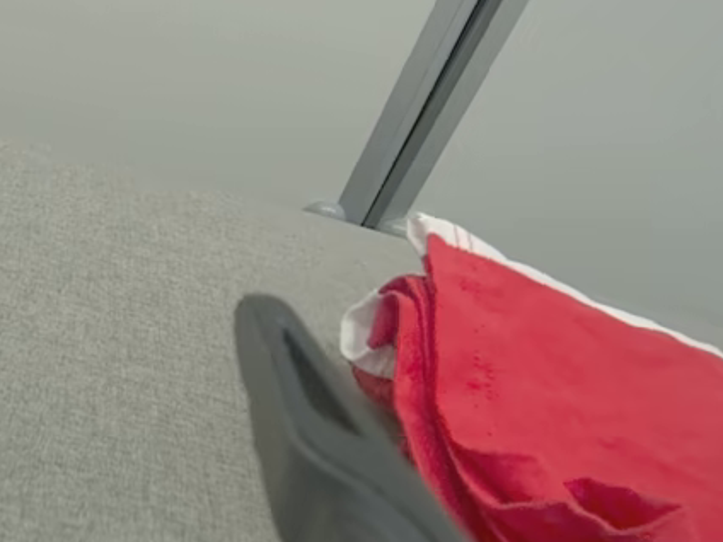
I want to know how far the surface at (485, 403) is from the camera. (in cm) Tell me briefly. Its depth is about 23.4 cm.
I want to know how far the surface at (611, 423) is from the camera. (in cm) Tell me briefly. Its depth is about 25.1 cm.
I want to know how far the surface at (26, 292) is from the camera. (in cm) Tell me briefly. Its depth is about 26.7 cm.
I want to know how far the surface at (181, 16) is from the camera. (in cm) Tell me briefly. Its depth is about 63.6 cm.
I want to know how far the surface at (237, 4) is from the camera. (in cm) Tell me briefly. Its depth is about 64.0 cm.
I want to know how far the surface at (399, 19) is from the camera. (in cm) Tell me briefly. Its depth is about 67.5 cm.
